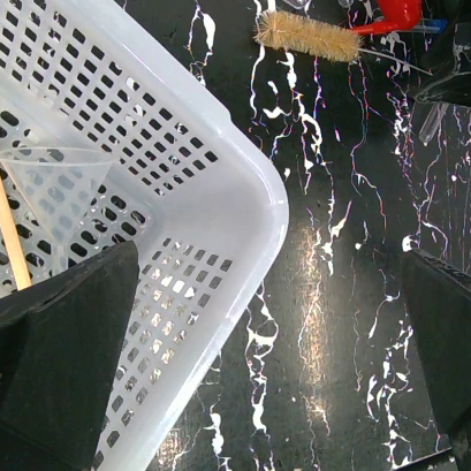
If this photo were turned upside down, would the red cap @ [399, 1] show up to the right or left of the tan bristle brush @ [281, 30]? left
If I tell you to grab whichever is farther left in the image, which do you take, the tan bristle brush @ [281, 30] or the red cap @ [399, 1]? the tan bristle brush
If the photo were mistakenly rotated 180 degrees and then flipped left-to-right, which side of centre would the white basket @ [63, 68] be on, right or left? left
